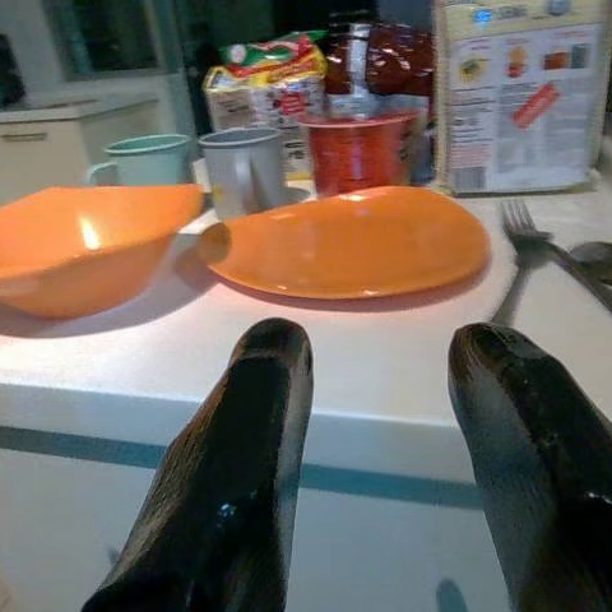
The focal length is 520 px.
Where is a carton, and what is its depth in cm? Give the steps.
Pixel: (517, 91)
Edges: (437, 98), (606, 98)
Apparent span = 606 - 437 = 169 px
Physical span ~ 14.4 cm
Depth = focal length * physical span / apparent span = 520 * 14.4 / 169 = 44.3 cm
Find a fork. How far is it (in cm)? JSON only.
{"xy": [519, 260], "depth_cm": 35.7}
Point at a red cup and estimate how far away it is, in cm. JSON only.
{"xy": [360, 151], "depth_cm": 48.9}
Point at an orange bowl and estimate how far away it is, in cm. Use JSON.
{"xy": [58, 247], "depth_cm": 40.5}
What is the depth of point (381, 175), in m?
0.506
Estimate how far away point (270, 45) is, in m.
0.674
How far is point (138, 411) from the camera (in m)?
0.264
